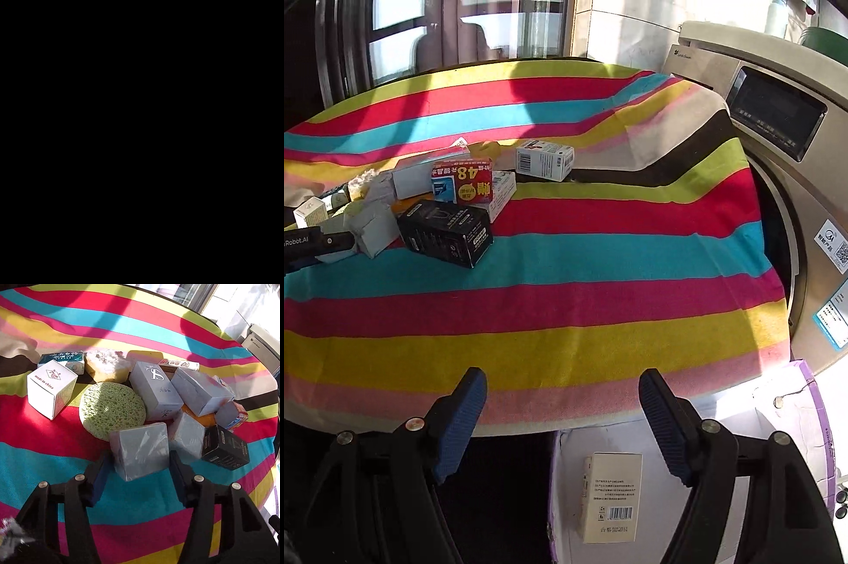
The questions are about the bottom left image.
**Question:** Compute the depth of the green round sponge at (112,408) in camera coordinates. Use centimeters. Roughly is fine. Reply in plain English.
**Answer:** The camera is 14 cm from the green round sponge at (112,408).

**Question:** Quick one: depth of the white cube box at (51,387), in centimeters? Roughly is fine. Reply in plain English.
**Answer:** The white cube box at (51,387) sits about 9 cm away.

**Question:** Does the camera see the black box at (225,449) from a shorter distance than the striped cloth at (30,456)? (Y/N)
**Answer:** N

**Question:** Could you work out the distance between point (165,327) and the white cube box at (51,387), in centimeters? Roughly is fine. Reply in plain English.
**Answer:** Close to 38 cm.

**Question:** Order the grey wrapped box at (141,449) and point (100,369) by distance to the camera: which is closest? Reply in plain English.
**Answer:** The grey wrapped box at (141,449).

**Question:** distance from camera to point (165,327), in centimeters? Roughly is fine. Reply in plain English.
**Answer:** It's roughly 32 cm from the lens.

